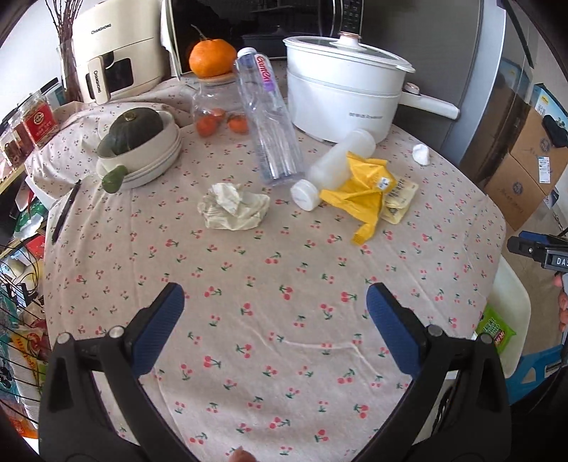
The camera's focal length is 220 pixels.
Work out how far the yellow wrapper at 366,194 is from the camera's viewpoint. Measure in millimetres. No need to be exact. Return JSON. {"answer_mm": 231}
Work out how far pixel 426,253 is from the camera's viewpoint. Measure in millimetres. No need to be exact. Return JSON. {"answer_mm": 239}
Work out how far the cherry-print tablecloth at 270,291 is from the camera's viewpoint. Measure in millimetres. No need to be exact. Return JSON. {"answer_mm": 218}
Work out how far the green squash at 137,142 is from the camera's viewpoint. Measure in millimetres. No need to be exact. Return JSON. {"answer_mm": 268}
